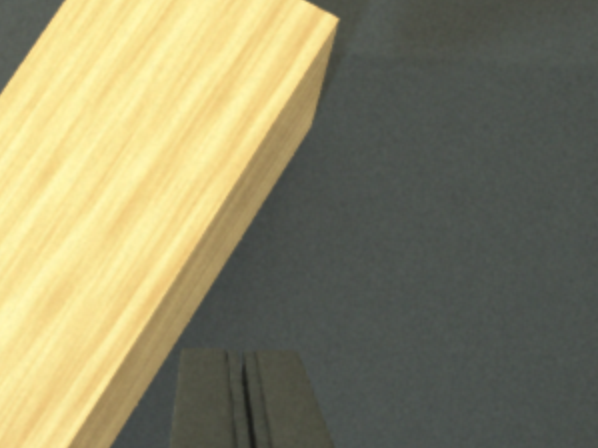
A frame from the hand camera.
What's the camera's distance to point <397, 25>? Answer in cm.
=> Approx. 22.7 centimetres.
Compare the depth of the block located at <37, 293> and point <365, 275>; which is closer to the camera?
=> The block located at <37, 293>.
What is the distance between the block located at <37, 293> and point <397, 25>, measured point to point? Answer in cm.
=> Approx. 13.8 centimetres.
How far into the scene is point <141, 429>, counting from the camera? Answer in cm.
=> Approx. 20.3 centimetres.
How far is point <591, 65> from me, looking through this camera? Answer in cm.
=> Approx. 22.8 centimetres.
